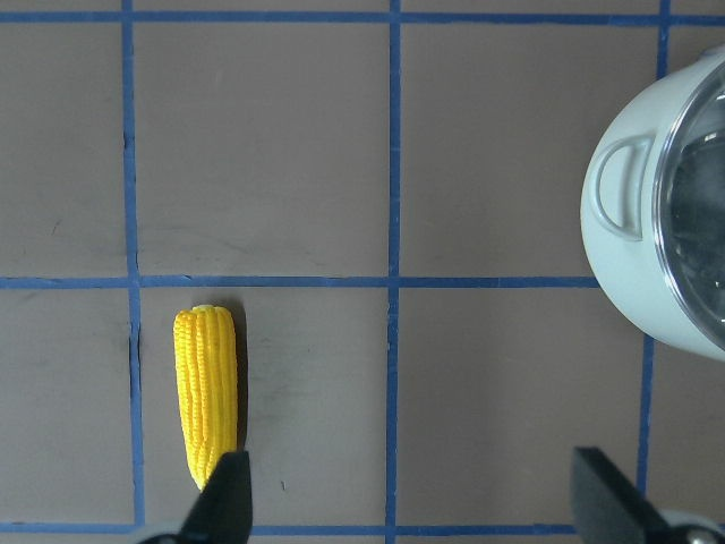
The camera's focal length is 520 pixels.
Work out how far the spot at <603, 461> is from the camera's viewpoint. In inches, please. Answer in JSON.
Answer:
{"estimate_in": 5.2}
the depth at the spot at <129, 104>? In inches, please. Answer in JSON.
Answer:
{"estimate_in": 18.6}
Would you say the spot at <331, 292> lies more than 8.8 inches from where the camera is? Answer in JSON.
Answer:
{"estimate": true}
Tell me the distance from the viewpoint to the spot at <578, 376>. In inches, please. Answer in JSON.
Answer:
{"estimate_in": 19.3}
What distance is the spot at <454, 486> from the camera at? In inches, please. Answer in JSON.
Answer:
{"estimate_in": 19.6}
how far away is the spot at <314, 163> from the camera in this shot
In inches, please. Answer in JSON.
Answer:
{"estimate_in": 18.8}
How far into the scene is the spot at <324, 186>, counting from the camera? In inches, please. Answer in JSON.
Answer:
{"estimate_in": 18.8}
